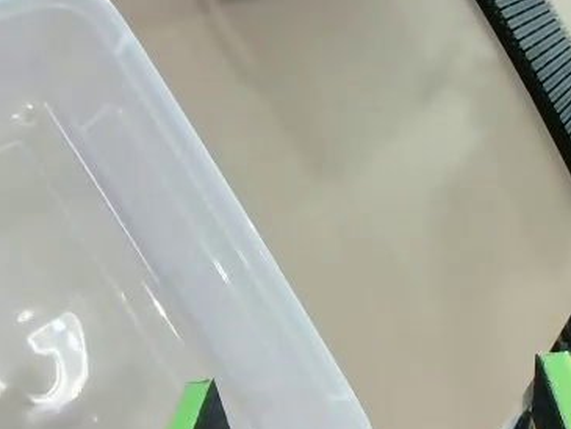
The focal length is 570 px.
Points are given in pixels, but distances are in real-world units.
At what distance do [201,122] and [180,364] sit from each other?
0.17m

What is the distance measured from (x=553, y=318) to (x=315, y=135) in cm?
35.8

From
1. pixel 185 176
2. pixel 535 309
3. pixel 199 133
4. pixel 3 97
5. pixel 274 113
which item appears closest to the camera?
pixel 185 176

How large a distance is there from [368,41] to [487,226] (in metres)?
0.23

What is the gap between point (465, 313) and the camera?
0.52 meters

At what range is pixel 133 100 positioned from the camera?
0.30 meters

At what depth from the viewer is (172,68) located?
1.362 feet

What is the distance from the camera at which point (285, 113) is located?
0.46m

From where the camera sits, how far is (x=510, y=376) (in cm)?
53.0

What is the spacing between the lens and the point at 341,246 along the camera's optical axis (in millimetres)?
457

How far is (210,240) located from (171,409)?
0.12m

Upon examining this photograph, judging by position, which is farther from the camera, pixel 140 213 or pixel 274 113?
pixel 274 113

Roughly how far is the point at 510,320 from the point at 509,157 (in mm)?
192

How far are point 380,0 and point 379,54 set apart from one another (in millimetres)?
73

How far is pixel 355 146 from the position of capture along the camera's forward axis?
0.49 m

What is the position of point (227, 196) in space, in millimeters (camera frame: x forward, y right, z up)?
(292, -30, 9)

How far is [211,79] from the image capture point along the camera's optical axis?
1.417 feet

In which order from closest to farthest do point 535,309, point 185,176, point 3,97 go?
1. point 185,176
2. point 3,97
3. point 535,309

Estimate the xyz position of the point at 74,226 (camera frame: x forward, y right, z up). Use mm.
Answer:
(344, -134, -7)

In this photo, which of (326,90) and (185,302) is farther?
(326,90)

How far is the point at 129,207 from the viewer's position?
1.185 ft

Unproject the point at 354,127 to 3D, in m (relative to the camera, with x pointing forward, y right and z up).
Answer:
(0.499, 0.061, 0.078)

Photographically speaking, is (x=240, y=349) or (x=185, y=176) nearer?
(x=185, y=176)
